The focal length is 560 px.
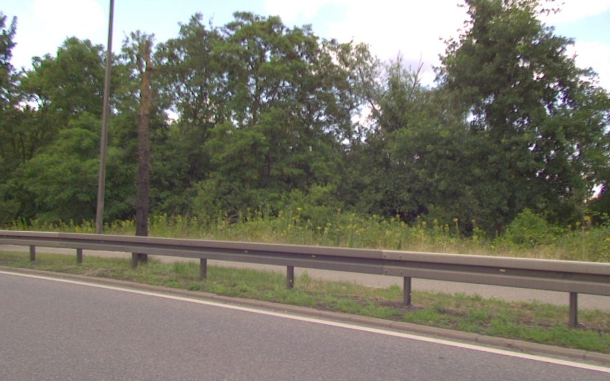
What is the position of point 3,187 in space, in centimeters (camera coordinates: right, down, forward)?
(-2120, -19, 3974)

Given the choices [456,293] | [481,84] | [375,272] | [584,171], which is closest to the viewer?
[375,272]

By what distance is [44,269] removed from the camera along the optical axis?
11991 millimetres

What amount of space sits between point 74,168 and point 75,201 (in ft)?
5.22

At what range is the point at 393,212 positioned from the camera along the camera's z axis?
86.2 ft

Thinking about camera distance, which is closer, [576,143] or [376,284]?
[376,284]

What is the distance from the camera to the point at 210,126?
3101 centimetres

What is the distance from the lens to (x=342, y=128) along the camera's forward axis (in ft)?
112

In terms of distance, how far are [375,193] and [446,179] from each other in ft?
22.2

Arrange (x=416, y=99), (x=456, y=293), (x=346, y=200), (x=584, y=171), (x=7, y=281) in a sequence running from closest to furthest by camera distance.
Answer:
(x=456, y=293), (x=7, y=281), (x=584, y=171), (x=346, y=200), (x=416, y=99)

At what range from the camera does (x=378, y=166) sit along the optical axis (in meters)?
28.1

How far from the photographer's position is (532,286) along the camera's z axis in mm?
5727

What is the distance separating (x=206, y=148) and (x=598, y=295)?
80.6ft

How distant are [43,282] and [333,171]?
1830 centimetres

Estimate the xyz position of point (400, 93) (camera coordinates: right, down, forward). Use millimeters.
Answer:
(4713, -4607, 27460)

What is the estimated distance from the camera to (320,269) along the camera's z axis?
297 inches

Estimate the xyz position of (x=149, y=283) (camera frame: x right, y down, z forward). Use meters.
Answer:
(-2.64, 1.54, 9.60)

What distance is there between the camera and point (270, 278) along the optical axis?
9853 mm

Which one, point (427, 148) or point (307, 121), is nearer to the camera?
point (427, 148)

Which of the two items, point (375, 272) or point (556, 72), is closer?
point (375, 272)

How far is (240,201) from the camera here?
25847 mm

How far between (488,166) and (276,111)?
37.4ft

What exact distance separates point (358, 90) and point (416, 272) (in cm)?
2625
